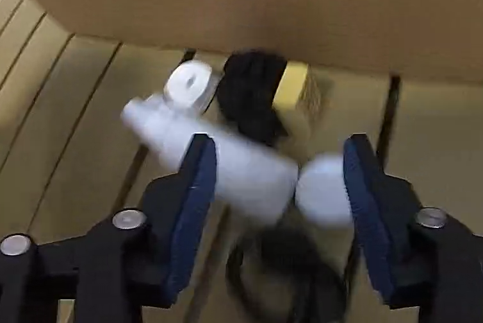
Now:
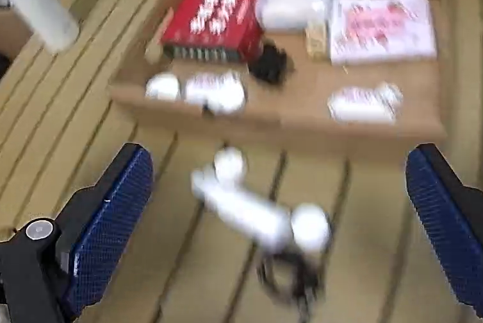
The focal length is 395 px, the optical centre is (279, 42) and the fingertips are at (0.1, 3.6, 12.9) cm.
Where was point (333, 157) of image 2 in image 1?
[372, 73]
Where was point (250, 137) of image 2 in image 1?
[229, 31]
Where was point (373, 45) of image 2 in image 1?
out of view
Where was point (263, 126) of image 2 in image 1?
[248, 2]
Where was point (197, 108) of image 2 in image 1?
out of view
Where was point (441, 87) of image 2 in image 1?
out of view
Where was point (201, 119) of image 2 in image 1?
out of view
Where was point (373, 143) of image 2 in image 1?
[441, 25]
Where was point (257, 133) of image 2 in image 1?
[240, 20]
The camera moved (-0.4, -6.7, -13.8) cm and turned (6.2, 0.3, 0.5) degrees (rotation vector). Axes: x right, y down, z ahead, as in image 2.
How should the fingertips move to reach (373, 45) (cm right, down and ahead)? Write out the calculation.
Match in image 1: out of view, so can't triangulate
Depth by eye ≈ 37.7 cm
Right of the camera ≈ 9.1 cm
Down from the camera ≈ 0.2 cm
From the fingertips = (right, down, depth) - fingertips = (9.1, 0.2, 37.7) - (0.1, 3.6, 12.9) = (9.0, -3.4, 24.8) cm
Between the fingers? no
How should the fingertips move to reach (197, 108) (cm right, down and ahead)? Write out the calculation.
Match in image 1: out of view, so can't triangulate
Depth by eye ≈ 31.3 cm
Right of the camera ≈ -6.7 cm
Down from the camera ≈ 5.3 cm
From the fingertips = (right, down, depth) - fingertips = (-6.7, 5.3, 31.3) - (0.1, 3.6, 12.9) = (-6.8, 1.7, 18.4) cm
Between the fingers? no
